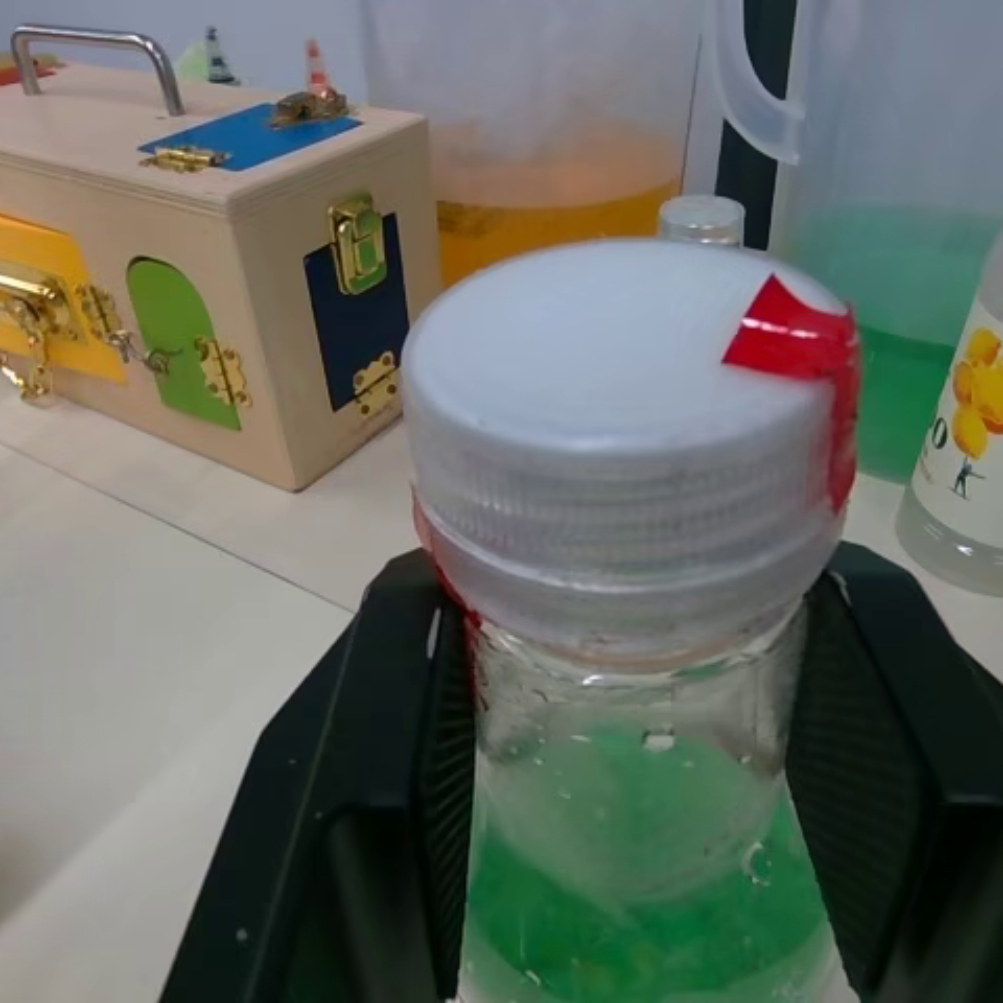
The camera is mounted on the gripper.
Please check if the white cap located at 623,500's width goes beyond 7 cm.
Answer:
no
What depth would a depth sensor at the camera report for the white cap located at 623,500? Report lengths in centimetres. No need to be exact.
Answer:
about 6 cm
